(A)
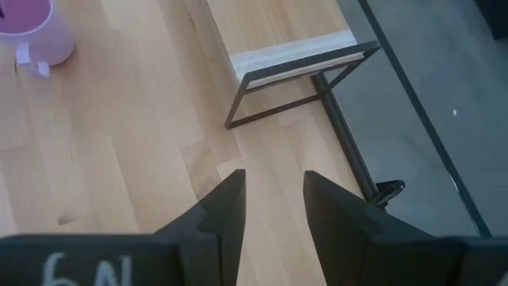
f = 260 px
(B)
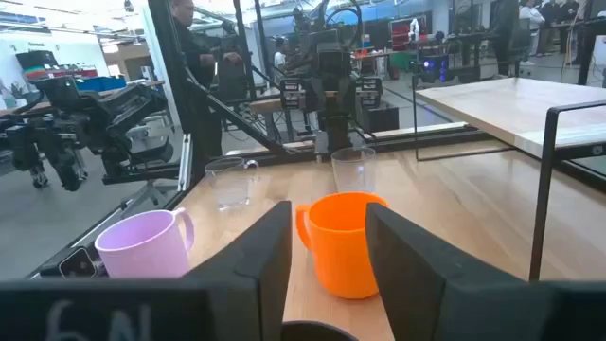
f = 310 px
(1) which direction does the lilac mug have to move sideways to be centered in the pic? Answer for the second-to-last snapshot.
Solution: right
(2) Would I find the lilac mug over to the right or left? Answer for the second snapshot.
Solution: left
